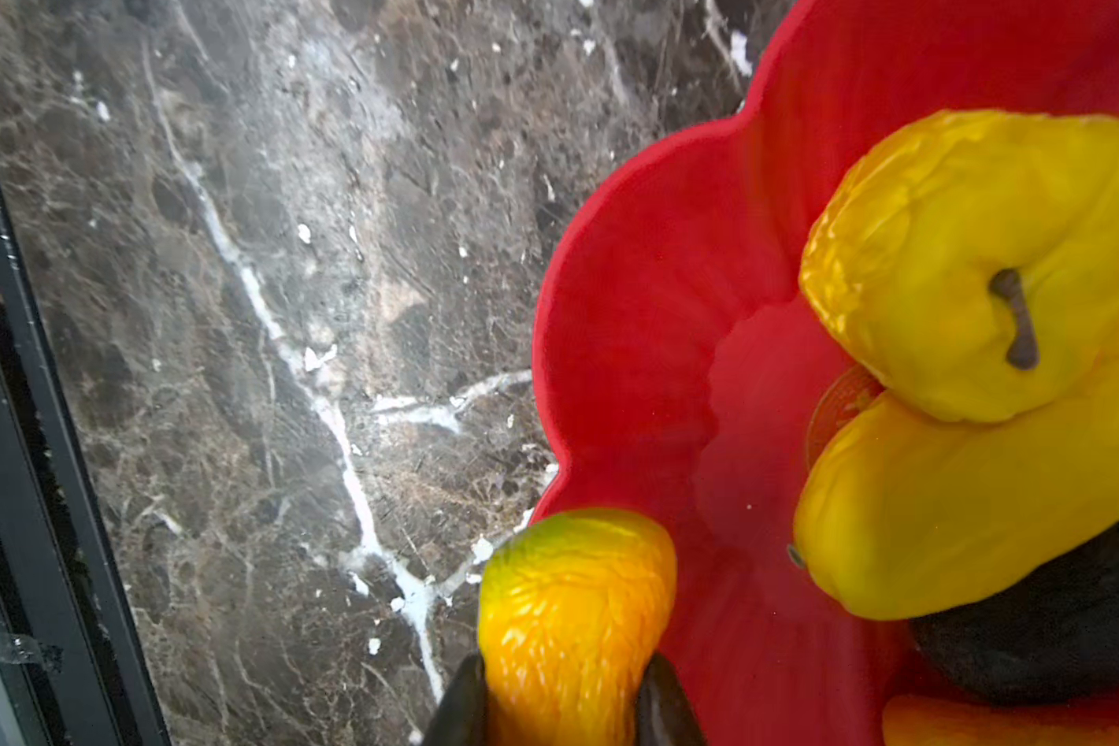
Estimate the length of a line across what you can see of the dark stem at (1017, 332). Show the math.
Actual span: about 1.8 cm
Edge pixels: (1002, 269), (1026, 370)
Span in pixels = sqrt((1026 - 1002)^2 + (370 - 269)^2) = 104 px
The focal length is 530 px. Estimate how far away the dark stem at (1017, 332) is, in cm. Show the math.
Depth = focal length * actual span / span in pixels = 530 * 1.8 / 104 = 9.2 cm
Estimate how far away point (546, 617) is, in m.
0.08
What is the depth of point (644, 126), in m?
0.17
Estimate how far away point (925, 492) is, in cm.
10.4
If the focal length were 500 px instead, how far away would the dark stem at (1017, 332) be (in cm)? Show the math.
Depth = focal length * actual span / span in pixels = 500 * 1.8 / 104 = 8.7 cm
